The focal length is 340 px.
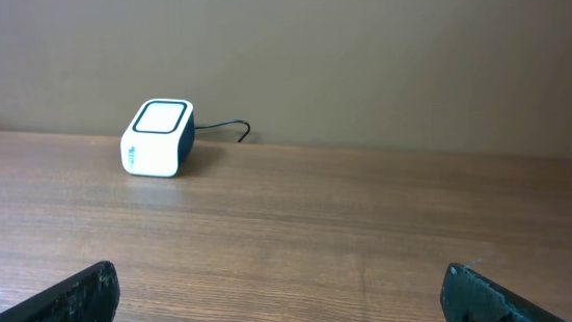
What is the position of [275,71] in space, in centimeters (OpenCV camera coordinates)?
(-1.8, -15.6, 58.0)

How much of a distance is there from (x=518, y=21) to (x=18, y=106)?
904mm

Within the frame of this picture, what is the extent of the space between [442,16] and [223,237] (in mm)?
466

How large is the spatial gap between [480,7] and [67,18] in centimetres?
67.6

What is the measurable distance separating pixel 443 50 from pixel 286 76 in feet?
0.86

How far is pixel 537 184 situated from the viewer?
0.53 m

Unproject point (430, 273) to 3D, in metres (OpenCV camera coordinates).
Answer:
(0.150, 0.117, 0.354)

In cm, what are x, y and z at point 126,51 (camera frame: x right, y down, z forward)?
(-28.2, -19.3, 58.3)

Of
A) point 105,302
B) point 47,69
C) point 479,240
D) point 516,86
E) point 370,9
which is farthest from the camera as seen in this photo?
point 47,69

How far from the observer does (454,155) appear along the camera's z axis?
619mm

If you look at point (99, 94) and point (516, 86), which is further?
point (99, 94)

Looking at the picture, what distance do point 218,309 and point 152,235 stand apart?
0.14m

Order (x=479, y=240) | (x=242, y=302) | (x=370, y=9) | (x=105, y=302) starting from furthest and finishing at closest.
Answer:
(x=370, y=9), (x=479, y=240), (x=242, y=302), (x=105, y=302)

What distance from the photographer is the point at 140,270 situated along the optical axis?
34.4cm

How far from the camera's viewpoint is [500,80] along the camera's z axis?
1.835 feet

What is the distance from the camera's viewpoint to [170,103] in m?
0.56

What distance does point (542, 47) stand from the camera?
0.53 metres

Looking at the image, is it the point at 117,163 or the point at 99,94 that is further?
the point at 99,94

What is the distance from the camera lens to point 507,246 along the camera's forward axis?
39.6 centimetres

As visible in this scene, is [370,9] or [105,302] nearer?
[105,302]

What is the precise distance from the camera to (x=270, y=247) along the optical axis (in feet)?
1.25

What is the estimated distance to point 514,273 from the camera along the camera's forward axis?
1.179 feet

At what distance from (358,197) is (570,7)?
430 mm
